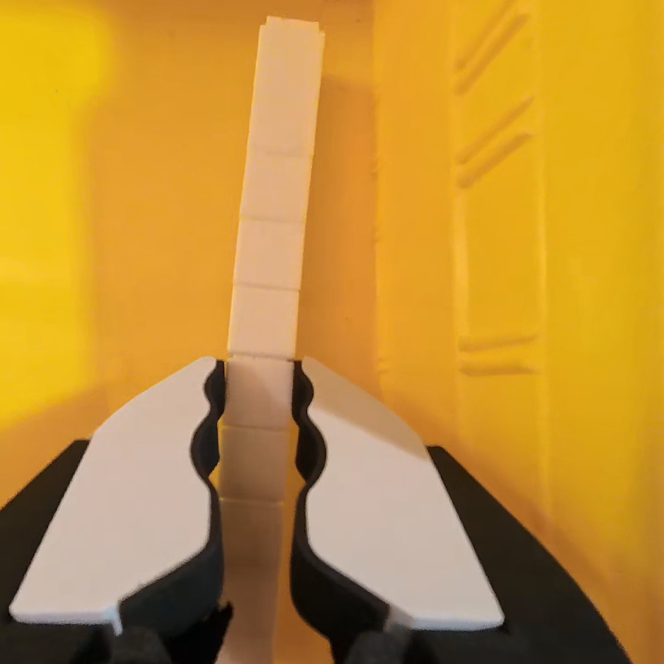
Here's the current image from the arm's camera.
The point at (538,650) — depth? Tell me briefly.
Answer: The depth of the point at (538,650) is 6.1 cm.
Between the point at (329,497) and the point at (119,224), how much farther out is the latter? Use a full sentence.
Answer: With the point at (329,497) set to zero depth, the point at (119,224) sits at 7.6 cm.
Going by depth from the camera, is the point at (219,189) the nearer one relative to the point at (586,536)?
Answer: No
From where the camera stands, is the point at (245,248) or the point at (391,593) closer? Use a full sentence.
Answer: Comparing how far the point at (245,248) and the point at (391,593) are from the camera, the nearer is the point at (391,593).
